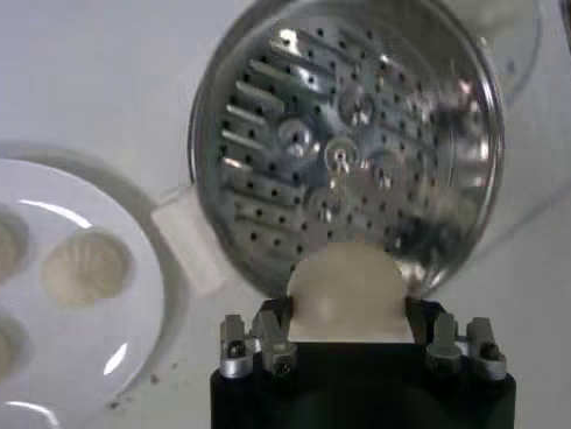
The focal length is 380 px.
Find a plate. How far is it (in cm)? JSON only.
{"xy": [85, 346], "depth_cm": 46.1}
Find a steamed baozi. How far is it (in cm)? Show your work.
Location: (85, 267)
Opposite edges: (44, 283), (124, 255)
Size in pixels = sqrt((124 - 44)**2 + (283 - 255)**2) = 85 px
True size ~ 9.3 cm
Depth = focal length * true size / size in pixels = 380 * 9.3 / 85 = 41.6 cm
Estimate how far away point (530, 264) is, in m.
0.648
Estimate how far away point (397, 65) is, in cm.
37.6
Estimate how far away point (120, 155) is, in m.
0.444
